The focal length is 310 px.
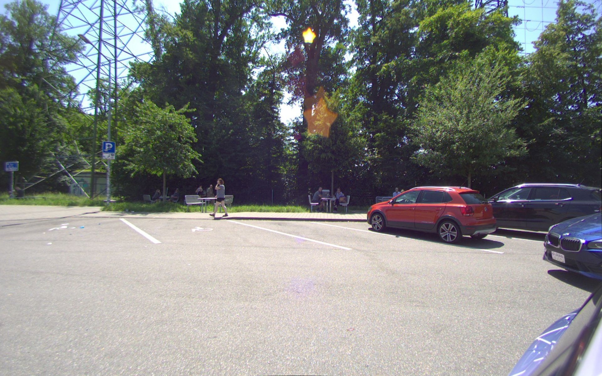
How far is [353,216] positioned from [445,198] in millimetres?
5460

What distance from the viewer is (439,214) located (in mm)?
8521

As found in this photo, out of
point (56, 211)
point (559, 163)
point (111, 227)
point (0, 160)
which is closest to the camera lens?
point (111, 227)

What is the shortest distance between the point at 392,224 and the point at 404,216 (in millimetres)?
570

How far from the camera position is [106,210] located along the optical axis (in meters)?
16.6

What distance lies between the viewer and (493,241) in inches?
332

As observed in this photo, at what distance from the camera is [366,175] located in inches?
979

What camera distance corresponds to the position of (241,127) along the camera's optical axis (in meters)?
29.3

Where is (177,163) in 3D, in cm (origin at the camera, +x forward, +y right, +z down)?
(1826, -699, -120)

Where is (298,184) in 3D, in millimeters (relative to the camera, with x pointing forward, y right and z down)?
(27471, 141, -34)

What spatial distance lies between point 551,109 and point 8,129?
138ft

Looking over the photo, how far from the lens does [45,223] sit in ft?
38.3

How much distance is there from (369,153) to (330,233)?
2050 cm

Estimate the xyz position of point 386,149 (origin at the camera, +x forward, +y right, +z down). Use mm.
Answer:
(25688, 7345, -2739)

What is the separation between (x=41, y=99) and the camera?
4456 centimetres

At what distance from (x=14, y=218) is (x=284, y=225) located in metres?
11.4

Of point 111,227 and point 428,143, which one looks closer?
point 111,227

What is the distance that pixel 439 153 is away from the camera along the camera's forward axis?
17.5 metres

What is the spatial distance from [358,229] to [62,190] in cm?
5208

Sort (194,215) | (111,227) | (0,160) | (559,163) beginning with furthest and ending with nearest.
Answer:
(0,160) > (559,163) > (194,215) > (111,227)

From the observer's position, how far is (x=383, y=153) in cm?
2634

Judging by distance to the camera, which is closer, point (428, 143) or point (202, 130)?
point (428, 143)
